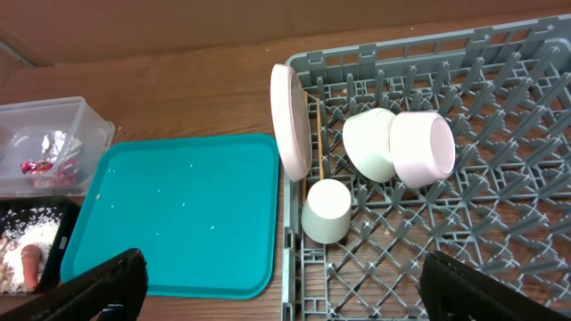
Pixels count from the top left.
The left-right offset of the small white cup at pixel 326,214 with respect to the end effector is 2.1 in right.
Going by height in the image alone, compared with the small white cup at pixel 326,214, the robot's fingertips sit lower.
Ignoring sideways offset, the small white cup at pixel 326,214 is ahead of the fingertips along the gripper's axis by 9.2 in.
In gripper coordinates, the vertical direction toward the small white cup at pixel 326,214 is down.
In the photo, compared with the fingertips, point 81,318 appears lower.
